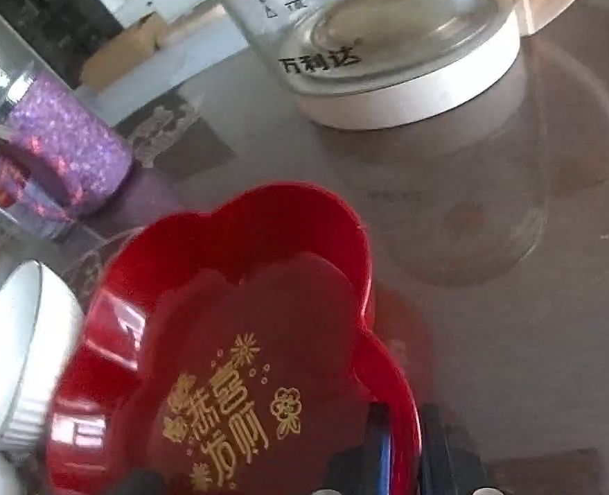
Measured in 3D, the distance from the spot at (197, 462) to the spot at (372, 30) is 20.0 cm.
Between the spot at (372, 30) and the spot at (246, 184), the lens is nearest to the spot at (372, 30).
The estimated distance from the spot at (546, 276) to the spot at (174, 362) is 16.6 cm.
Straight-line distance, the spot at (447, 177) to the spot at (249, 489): 15.4 cm.
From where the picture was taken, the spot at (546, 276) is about 13.5 cm away.
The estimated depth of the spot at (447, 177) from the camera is 18.0 cm.
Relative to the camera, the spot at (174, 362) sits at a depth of 19.3 cm.
